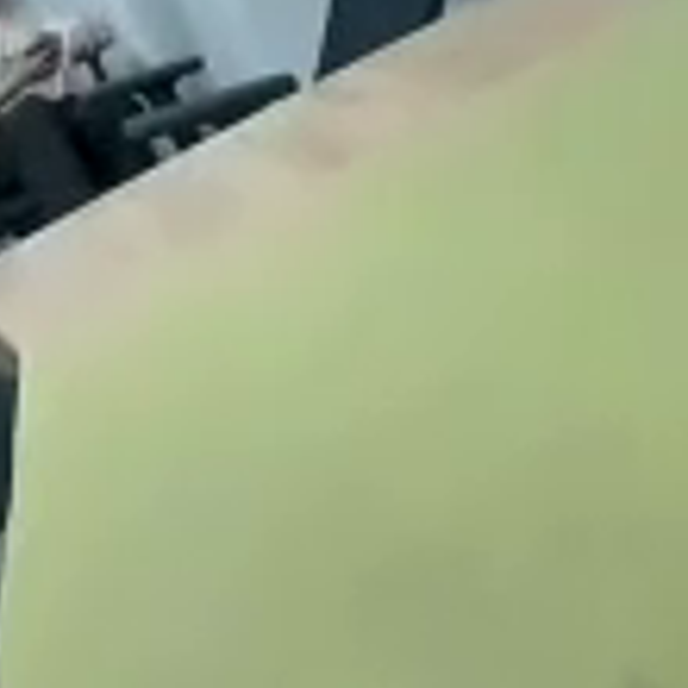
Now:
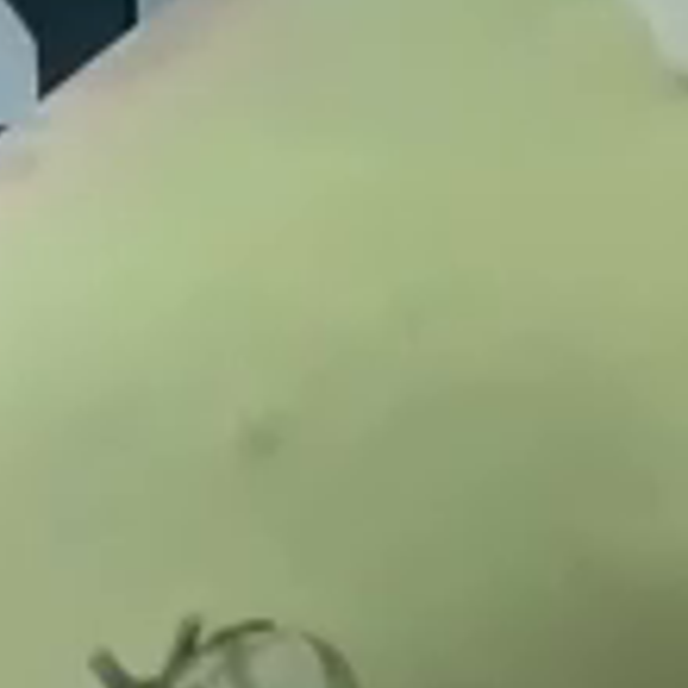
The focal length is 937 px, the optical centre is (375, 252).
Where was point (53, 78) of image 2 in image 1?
[353, 38]
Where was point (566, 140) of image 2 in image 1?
out of view
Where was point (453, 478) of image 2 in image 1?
out of view
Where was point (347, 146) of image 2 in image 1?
out of view
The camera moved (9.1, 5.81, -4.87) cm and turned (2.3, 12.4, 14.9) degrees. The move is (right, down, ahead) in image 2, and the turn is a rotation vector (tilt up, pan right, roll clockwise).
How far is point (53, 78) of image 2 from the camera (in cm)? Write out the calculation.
Match in image 1: (353, 38)
Lens distortion: too large to triangulate
Depth ~ 164.1 cm
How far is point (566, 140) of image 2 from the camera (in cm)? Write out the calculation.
Match in image 1: out of view, so can't triangulate
Depth ~ 36.2 cm
